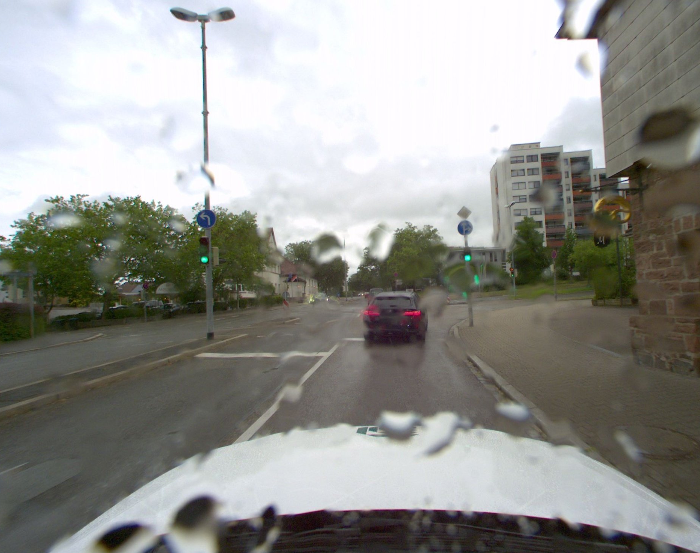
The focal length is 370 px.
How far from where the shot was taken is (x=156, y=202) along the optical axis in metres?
11.4

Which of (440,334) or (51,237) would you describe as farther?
(51,237)

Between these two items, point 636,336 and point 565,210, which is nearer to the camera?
point 636,336

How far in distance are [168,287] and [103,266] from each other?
20.2 feet

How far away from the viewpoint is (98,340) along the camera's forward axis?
16.3m

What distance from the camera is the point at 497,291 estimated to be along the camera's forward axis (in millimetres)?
51428

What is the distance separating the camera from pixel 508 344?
28.0ft

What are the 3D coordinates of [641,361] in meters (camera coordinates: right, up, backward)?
(4.85, -1.39, -5.59)

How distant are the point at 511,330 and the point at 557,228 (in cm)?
6813

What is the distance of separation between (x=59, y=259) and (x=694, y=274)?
40.7 meters

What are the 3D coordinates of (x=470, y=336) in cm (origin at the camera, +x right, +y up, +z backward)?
(375, -183, -1086)

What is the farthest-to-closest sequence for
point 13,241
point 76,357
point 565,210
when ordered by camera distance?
point 565,210, point 13,241, point 76,357

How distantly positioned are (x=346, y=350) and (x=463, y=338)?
3.64m

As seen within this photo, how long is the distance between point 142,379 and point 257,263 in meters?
32.7

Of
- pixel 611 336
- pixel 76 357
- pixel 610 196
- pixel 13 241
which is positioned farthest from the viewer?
pixel 13 241

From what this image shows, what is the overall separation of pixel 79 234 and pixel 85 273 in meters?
4.57

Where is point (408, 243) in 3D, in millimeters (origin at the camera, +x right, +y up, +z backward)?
(12863, 6830, -76542)

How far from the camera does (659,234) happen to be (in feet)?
17.4

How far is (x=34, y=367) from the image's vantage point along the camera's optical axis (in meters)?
4.86

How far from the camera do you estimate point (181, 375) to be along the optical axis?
23.0 feet

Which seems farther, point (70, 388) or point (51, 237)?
point (51, 237)

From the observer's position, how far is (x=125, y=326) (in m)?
34.6

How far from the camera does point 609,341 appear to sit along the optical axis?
7.92 meters
